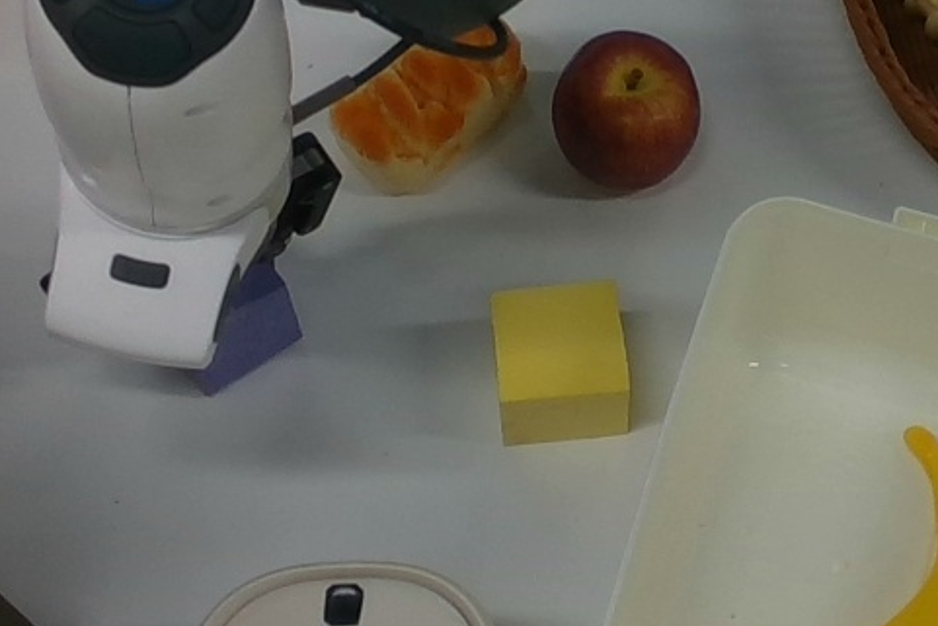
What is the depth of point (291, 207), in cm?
84.5
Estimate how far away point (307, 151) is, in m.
0.804
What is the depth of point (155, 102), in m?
0.554
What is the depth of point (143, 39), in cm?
54.3
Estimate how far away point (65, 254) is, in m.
0.662
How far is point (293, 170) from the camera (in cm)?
79.9
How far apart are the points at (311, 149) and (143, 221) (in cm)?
16.1
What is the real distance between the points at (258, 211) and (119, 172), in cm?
7.9
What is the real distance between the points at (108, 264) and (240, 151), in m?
0.092
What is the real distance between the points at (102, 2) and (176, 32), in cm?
2.4
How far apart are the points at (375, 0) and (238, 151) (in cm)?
8.0
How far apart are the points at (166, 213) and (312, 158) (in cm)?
16.5
